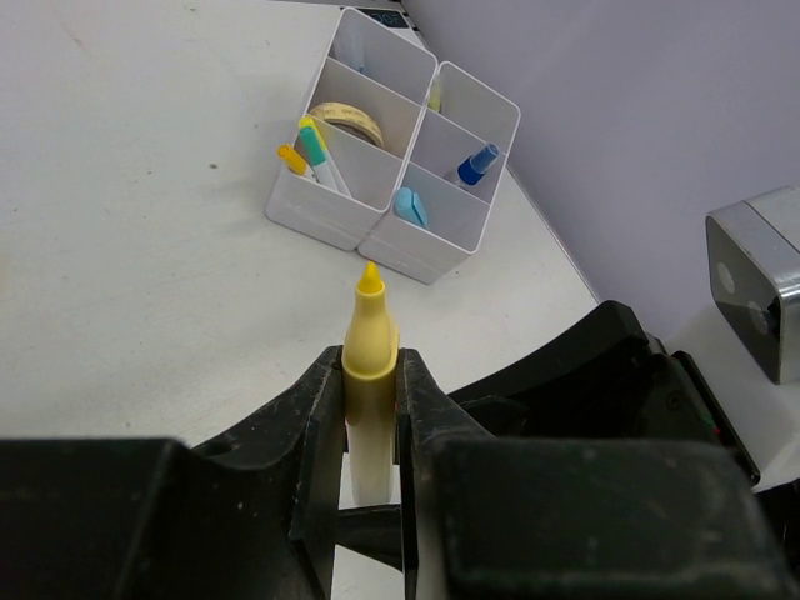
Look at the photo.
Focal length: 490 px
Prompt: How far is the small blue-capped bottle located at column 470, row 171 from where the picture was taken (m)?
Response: Around 0.449 m.

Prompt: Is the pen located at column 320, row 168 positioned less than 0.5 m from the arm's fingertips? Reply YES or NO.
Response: YES

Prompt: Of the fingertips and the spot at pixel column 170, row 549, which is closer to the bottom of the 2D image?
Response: The spot at pixel column 170, row 549.

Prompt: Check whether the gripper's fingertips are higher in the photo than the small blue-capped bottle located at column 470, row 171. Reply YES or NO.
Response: NO.

